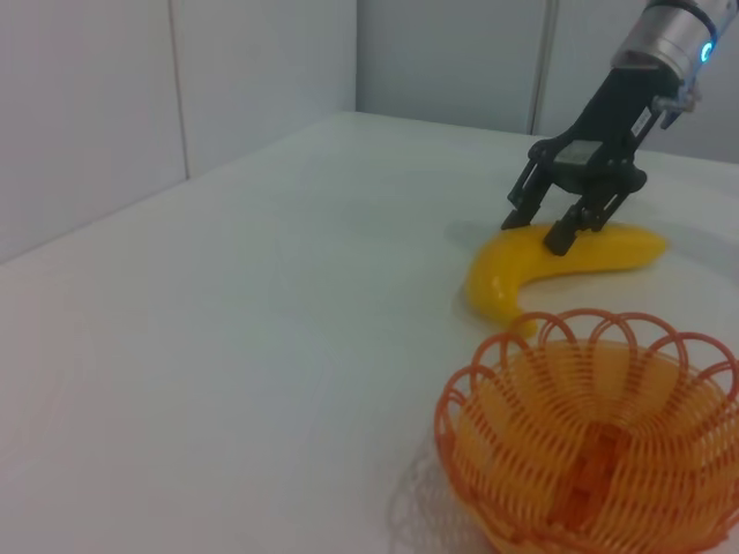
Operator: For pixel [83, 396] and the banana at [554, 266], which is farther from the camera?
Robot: The banana at [554, 266]
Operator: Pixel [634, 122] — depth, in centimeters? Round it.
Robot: Approx. 47 cm
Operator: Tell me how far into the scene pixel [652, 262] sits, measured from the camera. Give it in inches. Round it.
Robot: Approx. 20 in
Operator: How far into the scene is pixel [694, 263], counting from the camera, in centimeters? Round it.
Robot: Approx. 52 cm
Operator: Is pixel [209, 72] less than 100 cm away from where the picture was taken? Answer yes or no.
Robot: Yes
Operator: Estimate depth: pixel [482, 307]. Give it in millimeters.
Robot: Approx. 432 mm
